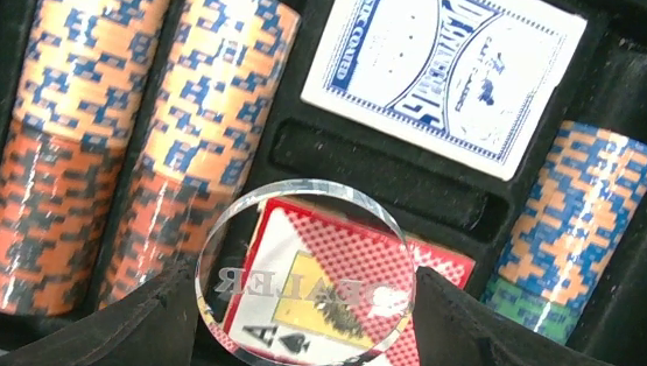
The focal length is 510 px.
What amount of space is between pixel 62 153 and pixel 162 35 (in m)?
0.05

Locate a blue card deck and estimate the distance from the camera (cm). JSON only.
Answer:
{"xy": [443, 54], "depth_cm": 19.2}

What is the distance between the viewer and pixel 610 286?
23.8 cm

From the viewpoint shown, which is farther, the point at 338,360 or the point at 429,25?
the point at 429,25

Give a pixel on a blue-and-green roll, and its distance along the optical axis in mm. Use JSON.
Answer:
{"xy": [574, 229], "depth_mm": 191}

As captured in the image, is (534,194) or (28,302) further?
(534,194)

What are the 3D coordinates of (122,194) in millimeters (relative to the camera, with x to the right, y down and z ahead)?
(-77, 4, 190)

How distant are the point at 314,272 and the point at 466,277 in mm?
90

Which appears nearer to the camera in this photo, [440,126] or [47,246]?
[47,246]

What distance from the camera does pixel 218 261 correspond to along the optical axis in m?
0.14

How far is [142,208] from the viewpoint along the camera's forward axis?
0.575ft

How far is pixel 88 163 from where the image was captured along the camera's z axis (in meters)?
0.17

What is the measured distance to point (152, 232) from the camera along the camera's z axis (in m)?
0.17

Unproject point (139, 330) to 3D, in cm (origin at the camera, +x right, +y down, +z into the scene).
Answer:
(-3.5, 2.8, 9.3)

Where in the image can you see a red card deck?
[434, 269]

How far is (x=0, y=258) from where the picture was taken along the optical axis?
0.17 metres

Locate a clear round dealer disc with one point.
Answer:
(306,281)

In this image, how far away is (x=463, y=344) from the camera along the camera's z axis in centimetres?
9.5

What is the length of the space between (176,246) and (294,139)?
0.218ft

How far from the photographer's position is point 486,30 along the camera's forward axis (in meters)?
0.19

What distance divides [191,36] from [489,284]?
151 mm
